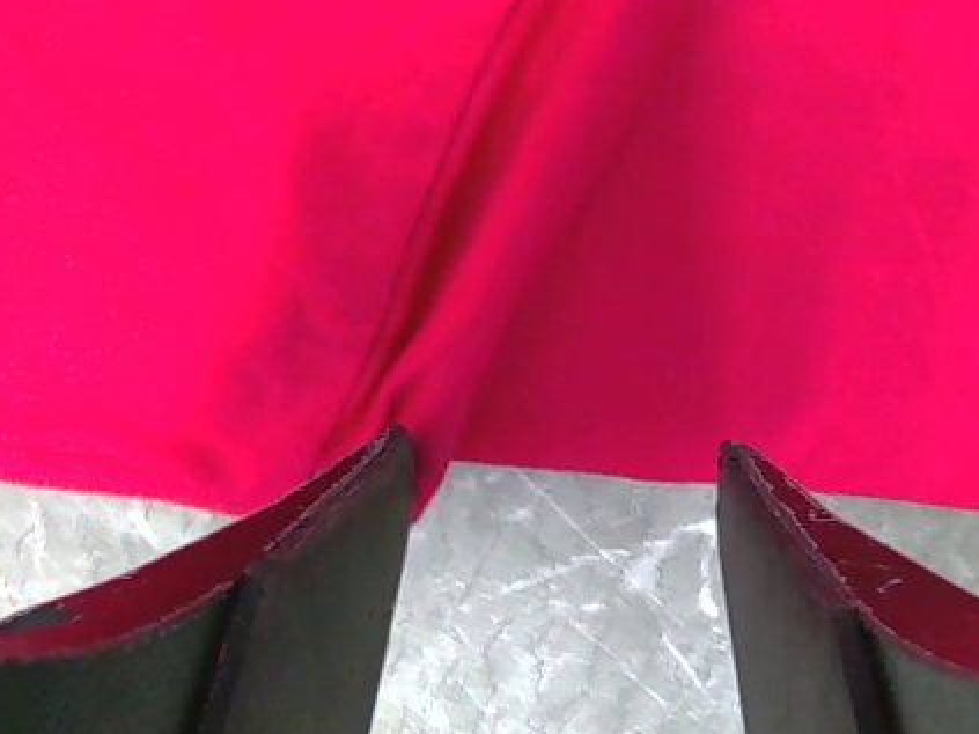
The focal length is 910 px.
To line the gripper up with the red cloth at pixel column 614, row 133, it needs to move 0.8 centimeters to the right.
